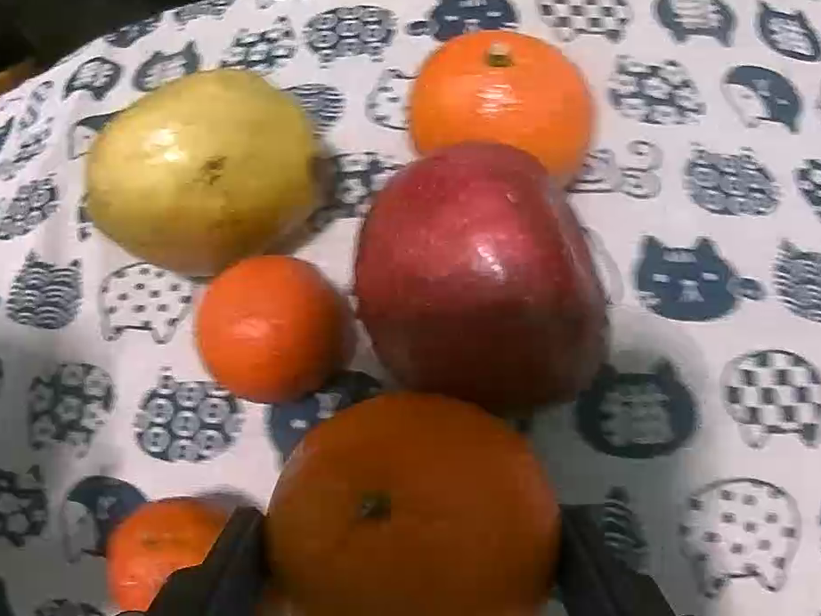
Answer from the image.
<question>Were the wrist camera rolled upside down about its lens axis, would the mid-sized orange located at (272, 326) show up to the right or left of the large dark-red apple located at (480, 297)?</question>
<answer>Right.</answer>
<question>If a vertical line swept across the image from left to right, which would it hit last: the large dark-red apple located at (480, 297) or the mid-sized orange located at (272, 326)?</question>
<answer>The large dark-red apple.</answer>
